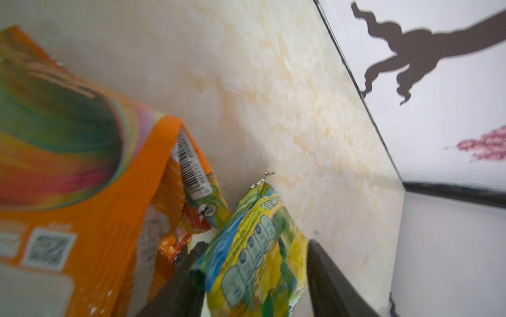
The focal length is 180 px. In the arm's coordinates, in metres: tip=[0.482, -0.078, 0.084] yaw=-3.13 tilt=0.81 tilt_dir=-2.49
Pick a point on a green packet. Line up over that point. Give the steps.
Green packet: at (252, 263)
Spot straight below the gripper: (199, 215)
Offset right in the image ~ -0.011 m (measured in the arm's xy plane; from this camera angle, the point appears right of the landing spot)
Offset up in the image ~ 0.004 m
Image right, in the arm's axes = (cos(yaw), sin(yaw)) = (cos(-3.13), sin(-3.13)) = (-1.000, -0.012)
Image up, in the arm's axes = (-sin(yaw), cos(yaw)) = (0.012, -1.000)
Move = offset right * image right + offset up * image up = -0.011 * (-1.000, -0.012) + 0.004 * (0.012, -1.000) = (0.011, -0.004) m
New position = tip + move = (0.482, -0.078) + (0.011, -0.004) = (0.493, -0.082) m
Distance to move = sqrt(0.011**2 + (-0.004)**2) = 0.012 m
Lined up before the move (within 0.02 m)? 0.012 < 0.02, so yes
